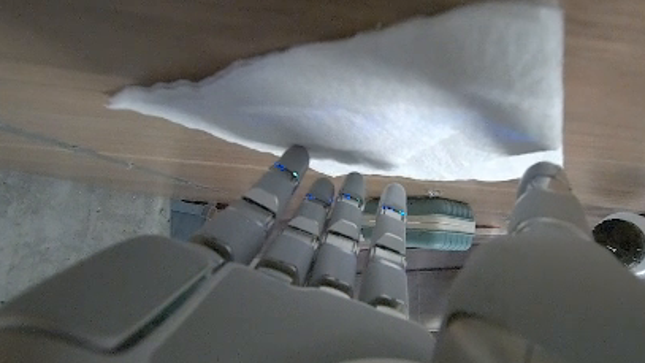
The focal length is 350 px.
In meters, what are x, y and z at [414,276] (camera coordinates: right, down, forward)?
(0.211, 0.200, 0.766)

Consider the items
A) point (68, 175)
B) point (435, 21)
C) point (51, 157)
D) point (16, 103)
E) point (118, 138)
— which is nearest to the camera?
point (435, 21)

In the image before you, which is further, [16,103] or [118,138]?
[118,138]

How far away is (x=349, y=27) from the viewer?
3.12 inches

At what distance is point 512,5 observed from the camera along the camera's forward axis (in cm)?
6.0

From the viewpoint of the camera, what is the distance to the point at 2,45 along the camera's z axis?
122 mm

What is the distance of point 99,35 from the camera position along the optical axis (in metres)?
0.10

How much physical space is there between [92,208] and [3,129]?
0.46m

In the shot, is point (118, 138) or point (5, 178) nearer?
point (118, 138)

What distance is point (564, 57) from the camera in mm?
73

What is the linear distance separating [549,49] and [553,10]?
0.50 inches

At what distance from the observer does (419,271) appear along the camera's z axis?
2.508 feet

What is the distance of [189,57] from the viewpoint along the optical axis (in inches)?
4.29

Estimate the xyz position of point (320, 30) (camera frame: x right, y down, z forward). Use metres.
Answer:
(0.001, -0.031, 0.083)

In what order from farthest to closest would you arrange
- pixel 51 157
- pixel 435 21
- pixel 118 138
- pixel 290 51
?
pixel 51 157
pixel 118 138
pixel 290 51
pixel 435 21

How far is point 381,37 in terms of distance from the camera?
79mm

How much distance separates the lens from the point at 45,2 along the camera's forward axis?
9.3cm

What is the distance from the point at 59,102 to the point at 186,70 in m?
0.09

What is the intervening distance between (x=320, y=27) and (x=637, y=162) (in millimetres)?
154

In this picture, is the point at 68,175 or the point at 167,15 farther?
the point at 68,175

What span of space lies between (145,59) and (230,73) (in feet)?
0.08

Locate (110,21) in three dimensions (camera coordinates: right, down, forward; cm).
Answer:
(-4.8, -3.4, 9.6)

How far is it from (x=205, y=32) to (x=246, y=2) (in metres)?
0.02
